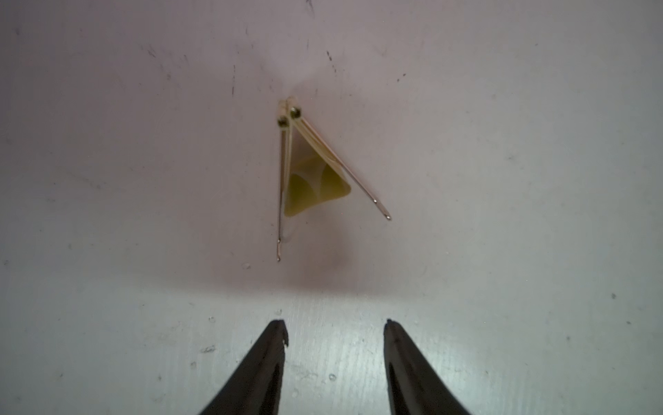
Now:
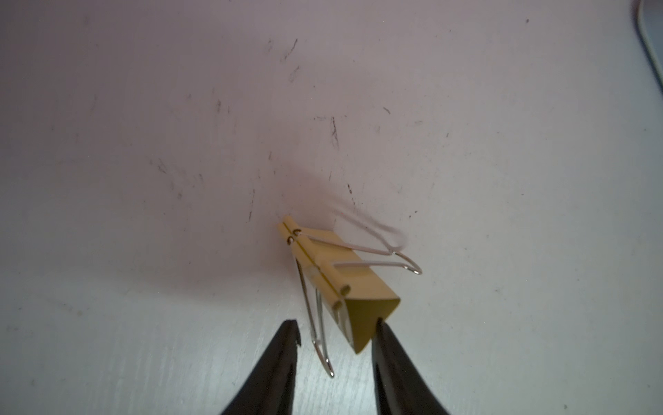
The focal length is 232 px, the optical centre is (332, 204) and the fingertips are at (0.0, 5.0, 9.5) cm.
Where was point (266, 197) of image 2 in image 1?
[247, 73]
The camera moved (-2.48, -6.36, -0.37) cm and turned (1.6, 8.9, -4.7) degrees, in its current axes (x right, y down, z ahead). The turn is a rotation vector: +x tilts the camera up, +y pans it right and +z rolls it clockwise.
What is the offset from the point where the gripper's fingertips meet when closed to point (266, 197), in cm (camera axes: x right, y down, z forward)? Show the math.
Match in image 1: (247, 73)
Lens distortion: small
Corrected for the turn = (247, 73) rotated by (-1.6, -8.9, 4.7) degrees = (217, 64)
Shift in y = 64 - 197 = -133 px
Pixels from centre = 64 - 204 = -140 px
Depth = (focal length * move down - pixels from centre * move ahead) / shift = (232 * (-6.36) - (-140) * (-0.37)) / (-133) = (-1475.52 - 51.8) / (-133) = -1527.32 / (-133) = 11.5 cm
Right of the camera = (x - centre x) * depth / focal length = (266 - 332) * 11.5 / 232 = -3.3 cm
Down from the camera = (y - centre y) * depth / focal length = (197 - 204) * 11.5 / 232 = -0.3 cm
Offset = (right, down, depth) - fingertips = (-3.3, -0.3, 11.5) - (0.0, 5.0, 9.5) = (-3.3, -5.3, 2.0) cm
Is that point where the fingertips would close? no
